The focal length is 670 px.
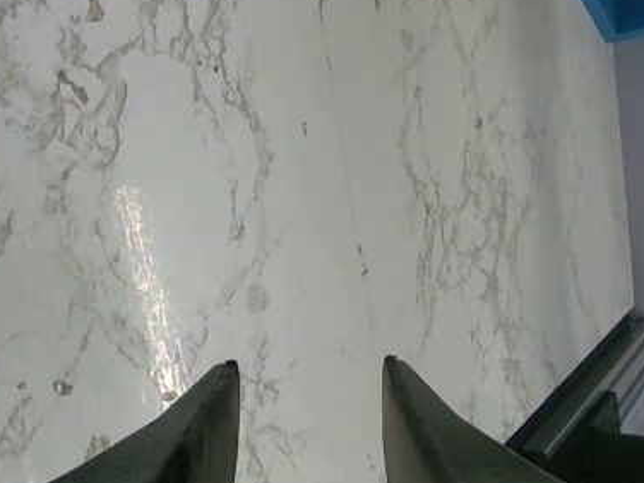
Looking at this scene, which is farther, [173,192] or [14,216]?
[173,192]

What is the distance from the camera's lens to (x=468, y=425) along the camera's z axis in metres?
0.102

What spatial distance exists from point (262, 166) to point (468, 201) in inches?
7.67

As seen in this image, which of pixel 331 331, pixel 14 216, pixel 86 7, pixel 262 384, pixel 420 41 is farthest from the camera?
pixel 420 41

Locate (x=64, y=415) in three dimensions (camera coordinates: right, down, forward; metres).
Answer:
(-0.085, 0.057, 0.215)

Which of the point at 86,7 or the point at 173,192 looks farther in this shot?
the point at 173,192

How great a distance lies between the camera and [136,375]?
0.238m

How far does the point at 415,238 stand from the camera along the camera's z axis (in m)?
0.394

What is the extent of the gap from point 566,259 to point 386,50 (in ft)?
0.999

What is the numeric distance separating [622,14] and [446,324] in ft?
1.509

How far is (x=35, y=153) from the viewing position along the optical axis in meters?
0.215

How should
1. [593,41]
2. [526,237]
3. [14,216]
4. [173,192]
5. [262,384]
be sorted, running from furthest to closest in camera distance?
[593,41] → [526,237] → [262,384] → [173,192] → [14,216]

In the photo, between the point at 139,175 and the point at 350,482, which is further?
the point at 350,482

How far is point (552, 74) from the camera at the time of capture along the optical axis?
1.907 ft

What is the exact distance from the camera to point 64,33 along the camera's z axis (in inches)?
8.89

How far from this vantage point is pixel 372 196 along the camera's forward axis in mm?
360

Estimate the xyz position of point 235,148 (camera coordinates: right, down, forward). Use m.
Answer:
(-0.036, -0.039, 0.284)

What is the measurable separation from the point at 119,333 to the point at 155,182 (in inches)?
2.26

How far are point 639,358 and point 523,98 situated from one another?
15.67 inches

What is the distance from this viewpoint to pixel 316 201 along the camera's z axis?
0.323m

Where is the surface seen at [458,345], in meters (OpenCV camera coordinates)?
(0.087, 0.067, 0.428)

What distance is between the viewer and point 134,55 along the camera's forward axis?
0.812ft
